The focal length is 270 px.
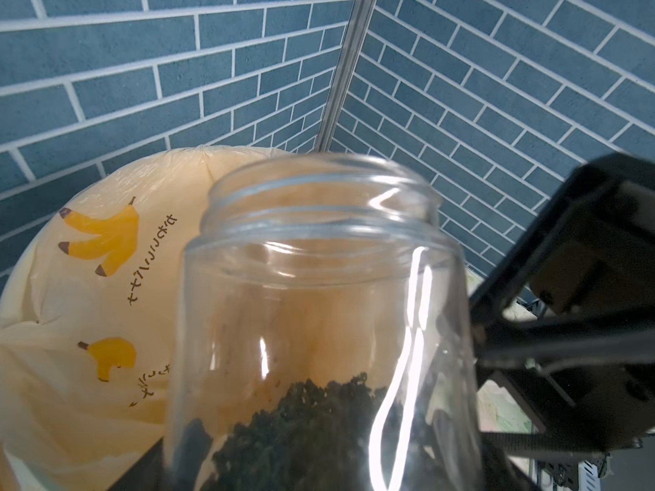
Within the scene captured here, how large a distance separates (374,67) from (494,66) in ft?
0.835

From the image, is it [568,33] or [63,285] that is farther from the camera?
[568,33]

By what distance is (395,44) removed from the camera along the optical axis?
643 millimetres

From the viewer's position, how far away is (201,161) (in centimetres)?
24.1

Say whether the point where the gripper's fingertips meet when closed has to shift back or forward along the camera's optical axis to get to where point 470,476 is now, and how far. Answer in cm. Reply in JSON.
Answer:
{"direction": "back", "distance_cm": 3.0}

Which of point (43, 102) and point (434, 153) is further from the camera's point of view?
point (434, 153)

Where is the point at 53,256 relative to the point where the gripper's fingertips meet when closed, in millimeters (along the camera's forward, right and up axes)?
(70, -164, 50)

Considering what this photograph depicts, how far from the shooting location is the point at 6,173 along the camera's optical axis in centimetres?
25.4

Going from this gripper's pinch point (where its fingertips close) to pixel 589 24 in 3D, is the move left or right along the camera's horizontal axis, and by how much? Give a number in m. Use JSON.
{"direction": "right", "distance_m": 0.434}

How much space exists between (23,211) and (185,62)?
0.237 meters

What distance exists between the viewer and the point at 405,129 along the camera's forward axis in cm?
72.1

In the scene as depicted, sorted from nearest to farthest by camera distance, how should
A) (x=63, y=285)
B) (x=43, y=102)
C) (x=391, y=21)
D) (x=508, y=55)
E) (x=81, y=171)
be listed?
(x=63, y=285), (x=43, y=102), (x=81, y=171), (x=508, y=55), (x=391, y=21)

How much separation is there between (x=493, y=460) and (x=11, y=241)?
43.9 cm

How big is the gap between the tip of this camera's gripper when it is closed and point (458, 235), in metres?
0.797

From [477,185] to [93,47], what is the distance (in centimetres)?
73.3

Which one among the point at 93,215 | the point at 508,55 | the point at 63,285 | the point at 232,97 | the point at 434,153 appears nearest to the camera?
the point at 63,285

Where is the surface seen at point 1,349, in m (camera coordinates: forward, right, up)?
(0.119, -0.149, -0.044)

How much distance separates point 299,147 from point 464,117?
0.403 m

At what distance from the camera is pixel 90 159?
0.312m

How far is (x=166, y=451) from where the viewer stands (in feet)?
0.195

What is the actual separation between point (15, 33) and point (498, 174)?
2.556 feet

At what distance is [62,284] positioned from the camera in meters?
0.160

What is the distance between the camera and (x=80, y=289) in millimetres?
164

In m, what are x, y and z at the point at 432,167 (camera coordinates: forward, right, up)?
(0.734, 0.272, 0.187)

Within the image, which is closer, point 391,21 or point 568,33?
point 568,33

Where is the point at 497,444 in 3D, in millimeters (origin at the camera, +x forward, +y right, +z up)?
(144, 92, -100)

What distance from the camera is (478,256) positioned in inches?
31.23
